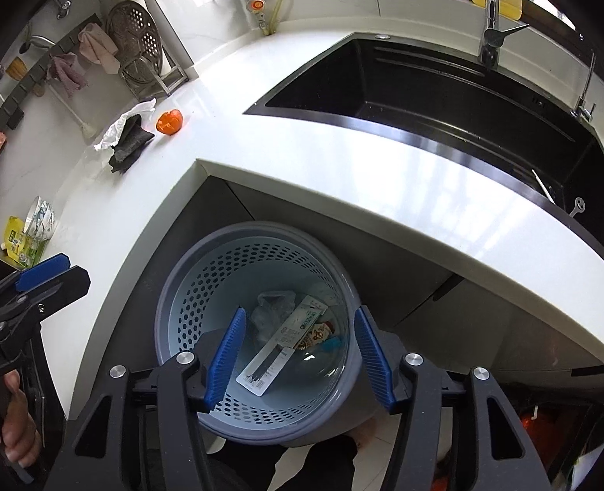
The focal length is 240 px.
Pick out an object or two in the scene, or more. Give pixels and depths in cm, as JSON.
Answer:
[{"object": "small wrapper", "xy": [318, 334], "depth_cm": 43.9}]

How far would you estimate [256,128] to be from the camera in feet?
0.92

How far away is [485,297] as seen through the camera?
206 millimetres

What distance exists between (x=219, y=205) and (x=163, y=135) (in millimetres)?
191

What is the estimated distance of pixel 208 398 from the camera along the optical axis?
5.9cm

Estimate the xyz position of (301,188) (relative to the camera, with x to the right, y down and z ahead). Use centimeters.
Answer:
(0.0, -5.3, 21.8)

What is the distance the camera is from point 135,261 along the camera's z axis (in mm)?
258

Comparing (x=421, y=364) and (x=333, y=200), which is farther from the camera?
(x=333, y=200)

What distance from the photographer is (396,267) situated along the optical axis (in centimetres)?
30.7

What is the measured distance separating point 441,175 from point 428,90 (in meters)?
0.42

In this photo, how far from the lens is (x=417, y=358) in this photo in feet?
0.23

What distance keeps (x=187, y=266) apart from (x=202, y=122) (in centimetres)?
23.3

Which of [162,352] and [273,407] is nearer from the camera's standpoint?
[162,352]

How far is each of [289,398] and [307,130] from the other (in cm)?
37.8

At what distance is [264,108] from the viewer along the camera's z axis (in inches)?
11.84

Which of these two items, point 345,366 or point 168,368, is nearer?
point 168,368

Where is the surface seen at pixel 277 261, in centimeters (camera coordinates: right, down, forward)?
(-3.8, 2.4, 36.2)

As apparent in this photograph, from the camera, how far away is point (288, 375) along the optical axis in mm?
401
